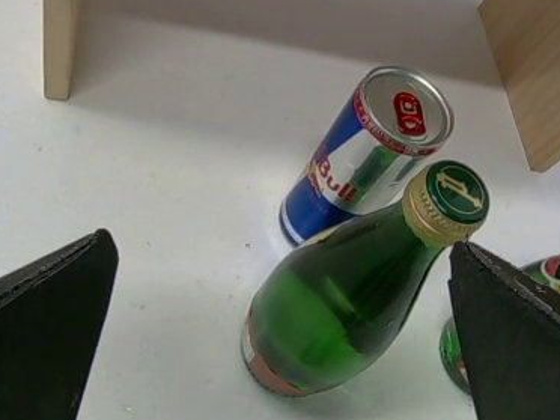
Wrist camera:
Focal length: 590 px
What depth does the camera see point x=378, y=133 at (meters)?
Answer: Roughly 0.277 m.
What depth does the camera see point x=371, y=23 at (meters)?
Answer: Roughly 0.515 m.
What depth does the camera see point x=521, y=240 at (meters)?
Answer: Roughly 0.450 m.
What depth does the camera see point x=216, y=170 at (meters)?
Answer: Roughly 0.392 m.
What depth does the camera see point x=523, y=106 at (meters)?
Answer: Roughly 0.507 m.
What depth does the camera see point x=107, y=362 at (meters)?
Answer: Roughly 0.316 m.
